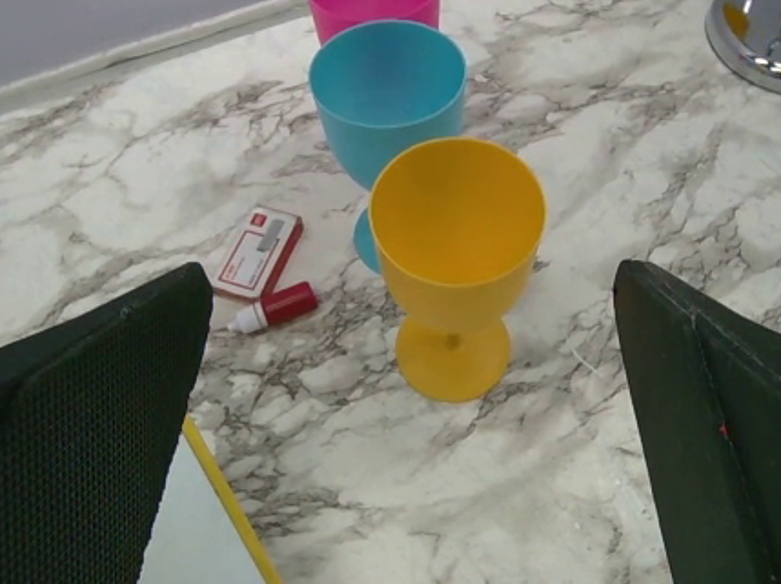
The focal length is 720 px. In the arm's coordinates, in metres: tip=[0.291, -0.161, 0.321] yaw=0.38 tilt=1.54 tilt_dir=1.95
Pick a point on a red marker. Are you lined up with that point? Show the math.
Red marker: pixel (277, 308)
Spot straight below the gripper: (440, 566)
Gap right in the picture ~ -0.106 m
Gap up in the picture ~ 0.150 m
Picture right, in the arm's axes = (cos(yaw), sin(yaw)) = (cos(0.38), sin(0.38)) = (0.929, 0.371)
Picture up, in the arm's axes = (-sin(yaw), cos(yaw)) = (-0.371, 0.929)
Move = gap right * picture right + gap up * picture up = -0.106 * (0.929, 0.371) + 0.150 * (-0.371, 0.929) = (-0.154, 0.100) m
Goal = tip + move = (0.291, -0.161) + (-0.154, 0.100) = (0.137, -0.061) m
Distance to move = sqrt((-0.154)**2 + 0.100**2) = 0.184 m
Lined up (within 0.02 m)? 0.184 >= 0.02, so no
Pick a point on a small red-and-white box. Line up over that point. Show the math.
Small red-and-white box: pixel (248, 275)
Spot straight below the gripper: (440, 566)
Gap right in the picture ~ -0.129 m
Gap up in the picture ~ 0.175 m
Picture right, in the arm's axes = (cos(yaw), sin(yaw)) = (cos(0.38), sin(0.38)) = (0.929, 0.371)
Picture up, in the arm's axes = (-sin(yaw), cos(yaw)) = (-0.371, 0.929)
Move = gap right * picture right + gap up * picture up = -0.129 * (0.929, 0.371) + 0.175 * (-0.371, 0.929) = (-0.185, 0.115) m
Goal = tip + move = (0.291, -0.161) + (-0.185, 0.115) = (0.106, -0.046) m
Distance to move = sqrt((-0.185)**2 + 0.115**2) = 0.218 m
Already lined up (within 0.02 m)? 0.218 >= 0.02, so no
